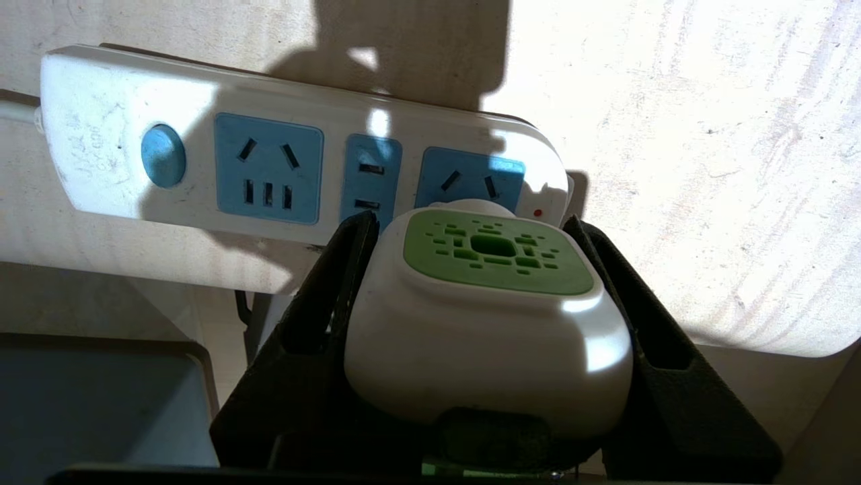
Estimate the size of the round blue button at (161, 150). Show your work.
True span ≈ 1.8 cm
Opposite edges: (156, 125), (170, 186)
Apparent span = √((170 − 156)² + (186 − 125)²) = 63 px
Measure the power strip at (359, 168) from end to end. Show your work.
True span ≈ 15.4 cm
Opposite edges: (42, 121), (568, 200)
Apparent span = √((568 − 42)² + (200 − 121)²) = 532 px
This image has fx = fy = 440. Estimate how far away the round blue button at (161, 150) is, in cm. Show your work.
Depth = focal length × true span ÷ apparent span = 440 × 1.8 ÷ 63 = 12.6 cm
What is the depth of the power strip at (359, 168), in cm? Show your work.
Depth = focal length × true span ÷ apparent span = 440 × 15.4 ÷ 532 = 12.7 cm
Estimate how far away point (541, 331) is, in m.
0.071
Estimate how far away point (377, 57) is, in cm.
13.0
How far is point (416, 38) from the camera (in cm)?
12.9
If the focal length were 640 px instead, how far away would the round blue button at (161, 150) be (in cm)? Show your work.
Depth = focal length × true span ÷ apparent span = 640 × 1.8 ÷ 63 = 18.3 cm
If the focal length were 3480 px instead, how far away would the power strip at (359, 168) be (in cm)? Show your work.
Depth = focal length × true span ÷ apparent span = 3480 × 15.4 ÷ 532 = 100.7 cm
